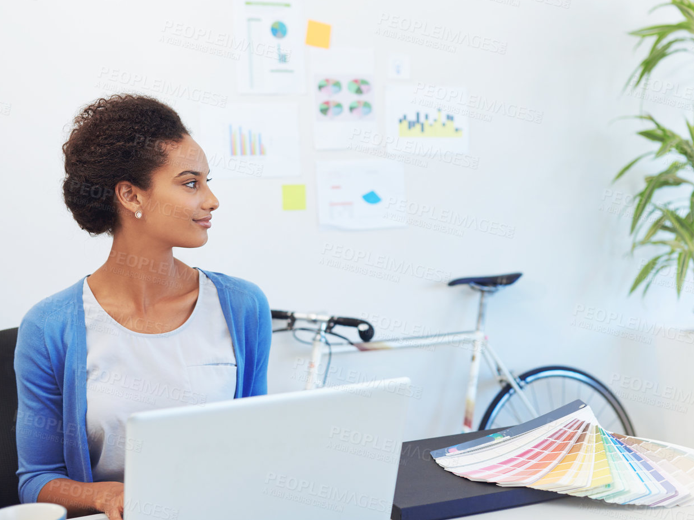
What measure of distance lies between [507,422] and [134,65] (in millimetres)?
1919

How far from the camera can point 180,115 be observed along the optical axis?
2.46 m

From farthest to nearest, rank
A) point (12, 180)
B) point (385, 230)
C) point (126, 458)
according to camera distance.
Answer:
point (385, 230) → point (12, 180) → point (126, 458)

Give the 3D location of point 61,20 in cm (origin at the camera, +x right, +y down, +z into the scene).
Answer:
(-85, -72, 229)

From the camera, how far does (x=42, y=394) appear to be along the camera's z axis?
1.33 m

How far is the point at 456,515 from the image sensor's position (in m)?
1.04

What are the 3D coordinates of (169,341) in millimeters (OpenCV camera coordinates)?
(-335, 154, 1429)

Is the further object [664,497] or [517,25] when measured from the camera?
[517,25]

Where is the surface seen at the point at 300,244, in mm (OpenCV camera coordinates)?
(-158, -52, 2583)

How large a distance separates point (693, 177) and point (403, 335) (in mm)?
1490

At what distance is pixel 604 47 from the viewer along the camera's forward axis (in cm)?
295

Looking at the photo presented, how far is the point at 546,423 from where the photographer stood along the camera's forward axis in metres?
1.20

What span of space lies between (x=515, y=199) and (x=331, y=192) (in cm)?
75

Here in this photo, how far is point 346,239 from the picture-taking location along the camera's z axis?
264 centimetres

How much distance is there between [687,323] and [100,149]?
8.82 feet

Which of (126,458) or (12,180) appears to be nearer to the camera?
(126,458)

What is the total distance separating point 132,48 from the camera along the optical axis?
236cm

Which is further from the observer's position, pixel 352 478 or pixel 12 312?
pixel 12 312

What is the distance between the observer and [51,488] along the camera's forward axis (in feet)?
4.07

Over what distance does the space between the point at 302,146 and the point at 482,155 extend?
0.70 m

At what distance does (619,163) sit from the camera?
9.92ft

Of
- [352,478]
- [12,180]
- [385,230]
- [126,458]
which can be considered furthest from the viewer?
[385,230]

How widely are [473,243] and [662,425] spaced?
40.3 inches
